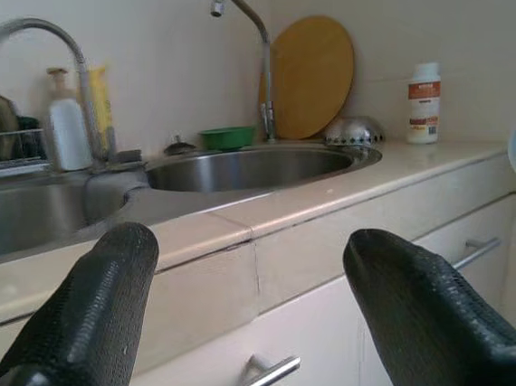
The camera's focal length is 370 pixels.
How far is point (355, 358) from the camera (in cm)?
44.5
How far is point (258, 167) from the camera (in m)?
0.85
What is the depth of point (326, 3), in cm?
84.5
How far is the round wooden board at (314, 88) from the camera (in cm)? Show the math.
Real size ≈ 28.1 cm
Endpoints: (310, 16), (317, 133)
Size in pixels = √((317 - 310)² + (133 - 16)²) = 117 px
Depth = focal length × real size / size in pixels = 370 × 28.1 / 117 = 88.9 cm
